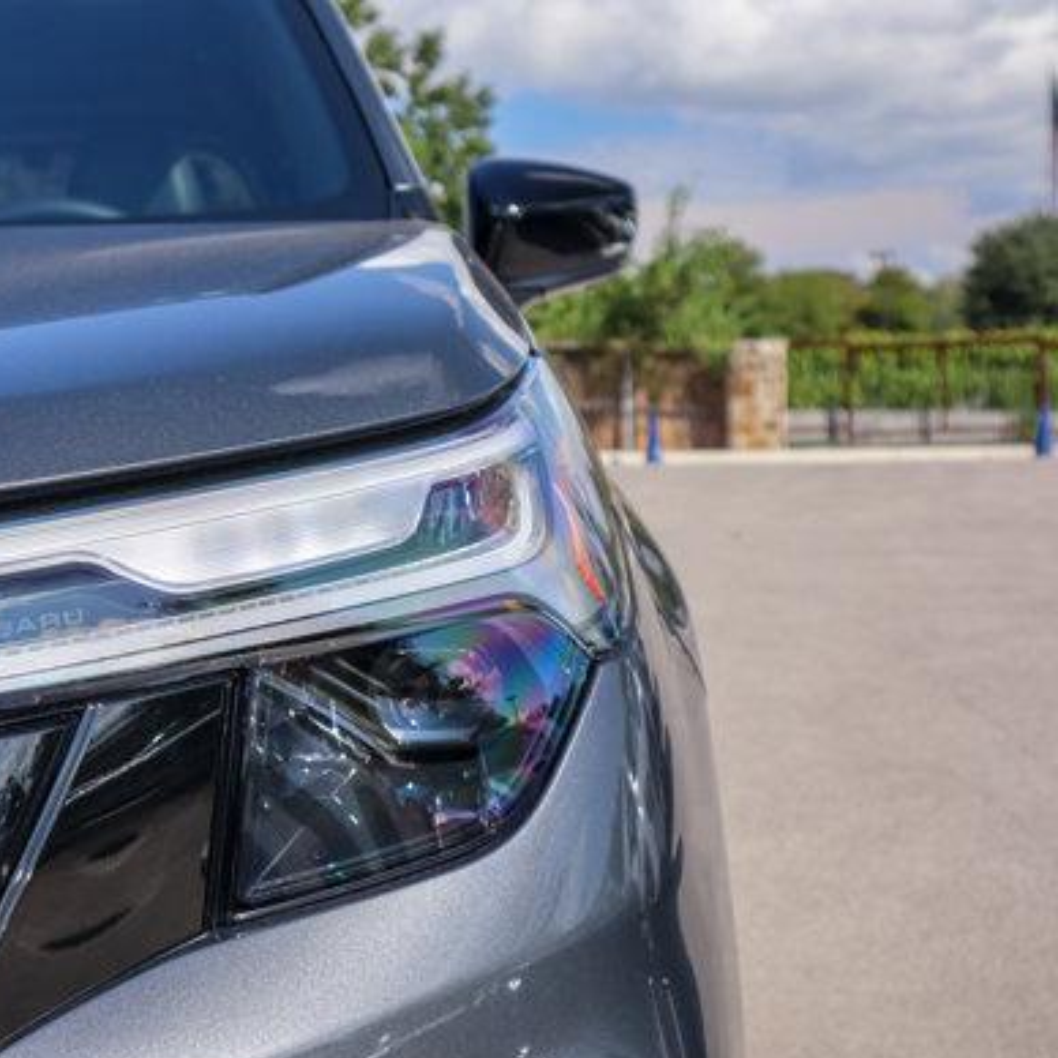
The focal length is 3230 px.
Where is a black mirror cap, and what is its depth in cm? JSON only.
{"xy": [549, 224], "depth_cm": 408.1}
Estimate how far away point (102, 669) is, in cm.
350.8
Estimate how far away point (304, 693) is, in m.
3.53
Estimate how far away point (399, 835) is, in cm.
353.2
